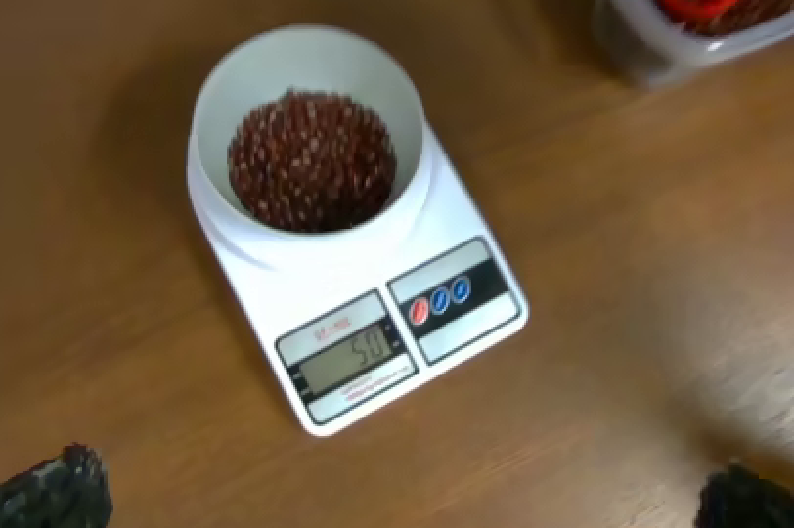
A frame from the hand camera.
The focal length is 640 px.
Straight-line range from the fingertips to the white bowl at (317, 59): 308 mm.
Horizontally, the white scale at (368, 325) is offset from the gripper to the left.
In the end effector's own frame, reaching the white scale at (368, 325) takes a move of 28 mm to the left, 121 mm down and 250 mm forward.
